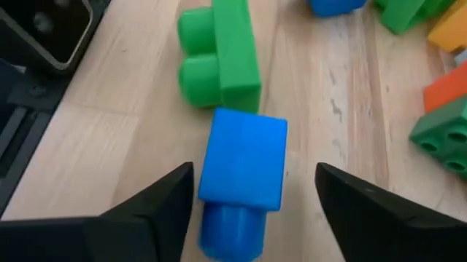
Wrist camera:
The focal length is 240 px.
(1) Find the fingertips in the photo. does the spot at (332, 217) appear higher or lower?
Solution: Lower.
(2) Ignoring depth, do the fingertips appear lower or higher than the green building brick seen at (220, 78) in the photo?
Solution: Lower.
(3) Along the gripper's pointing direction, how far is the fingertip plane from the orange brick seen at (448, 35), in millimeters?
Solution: Around 75 mm.
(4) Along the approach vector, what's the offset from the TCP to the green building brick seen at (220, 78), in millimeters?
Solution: Around 9 mm.
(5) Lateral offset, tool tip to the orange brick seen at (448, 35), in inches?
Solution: 5.2 in right.
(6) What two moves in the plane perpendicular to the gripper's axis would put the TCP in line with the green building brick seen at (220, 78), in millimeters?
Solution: 17 mm left; 41 mm up.
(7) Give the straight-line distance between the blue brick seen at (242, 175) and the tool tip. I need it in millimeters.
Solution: Around 28 mm.
